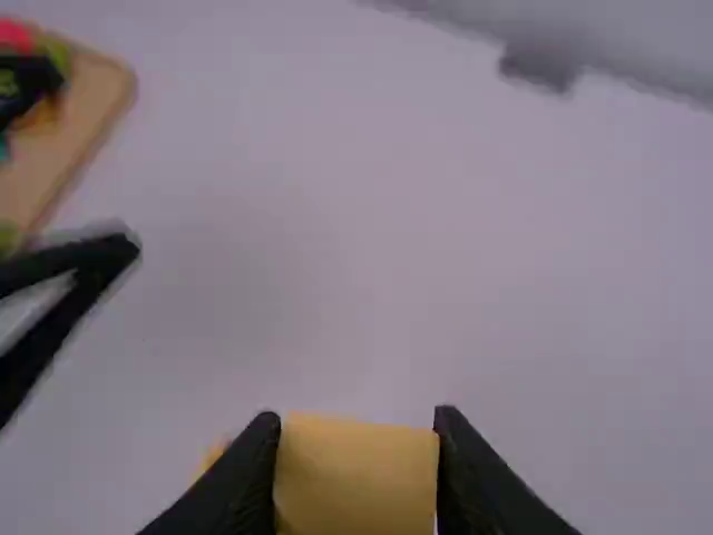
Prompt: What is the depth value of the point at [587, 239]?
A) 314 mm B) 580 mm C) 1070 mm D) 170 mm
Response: A

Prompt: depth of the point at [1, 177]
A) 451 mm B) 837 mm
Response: A

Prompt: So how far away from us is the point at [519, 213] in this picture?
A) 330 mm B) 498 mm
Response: A

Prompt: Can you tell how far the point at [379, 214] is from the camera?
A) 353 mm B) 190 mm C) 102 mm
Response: A

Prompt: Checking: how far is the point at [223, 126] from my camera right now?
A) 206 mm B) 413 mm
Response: B

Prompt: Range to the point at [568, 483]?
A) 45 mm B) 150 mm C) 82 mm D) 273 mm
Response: D

